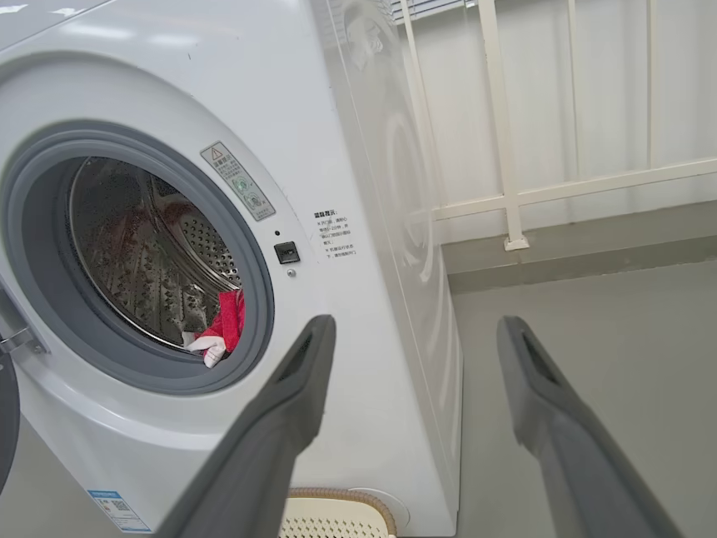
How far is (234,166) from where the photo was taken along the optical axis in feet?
1.280

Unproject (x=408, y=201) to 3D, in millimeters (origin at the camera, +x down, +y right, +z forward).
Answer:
(-89, 66, 538)

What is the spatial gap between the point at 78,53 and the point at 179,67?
0.097 meters

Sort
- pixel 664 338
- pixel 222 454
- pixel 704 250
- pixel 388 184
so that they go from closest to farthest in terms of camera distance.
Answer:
pixel 222 454 < pixel 388 184 < pixel 664 338 < pixel 704 250

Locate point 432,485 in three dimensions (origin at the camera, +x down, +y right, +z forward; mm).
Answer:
(263, 89, 487)

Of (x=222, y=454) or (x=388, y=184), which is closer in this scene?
(x=222, y=454)

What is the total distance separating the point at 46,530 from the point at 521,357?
42.07 inches

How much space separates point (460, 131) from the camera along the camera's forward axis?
1.138 m

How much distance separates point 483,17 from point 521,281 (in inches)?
27.36

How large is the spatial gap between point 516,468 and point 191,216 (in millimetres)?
708

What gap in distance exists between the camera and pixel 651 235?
1.001 metres

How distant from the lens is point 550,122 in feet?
3.525

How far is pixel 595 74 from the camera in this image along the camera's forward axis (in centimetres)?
99.2

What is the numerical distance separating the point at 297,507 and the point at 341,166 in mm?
431

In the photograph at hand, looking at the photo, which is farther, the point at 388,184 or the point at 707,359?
the point at 707,359

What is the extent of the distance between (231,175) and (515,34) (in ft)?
3.174

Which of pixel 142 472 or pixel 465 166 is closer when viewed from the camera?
pixel 142 472

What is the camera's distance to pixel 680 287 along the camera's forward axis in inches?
34.62

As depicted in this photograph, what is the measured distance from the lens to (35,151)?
16.95 inches

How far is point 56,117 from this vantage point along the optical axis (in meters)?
0.410

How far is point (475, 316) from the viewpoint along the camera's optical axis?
1027mm

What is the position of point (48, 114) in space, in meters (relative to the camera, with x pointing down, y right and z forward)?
(-0.150, -0.300, 0.410)

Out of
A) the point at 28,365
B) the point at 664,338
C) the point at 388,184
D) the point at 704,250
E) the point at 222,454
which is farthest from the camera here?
the point at 704,250
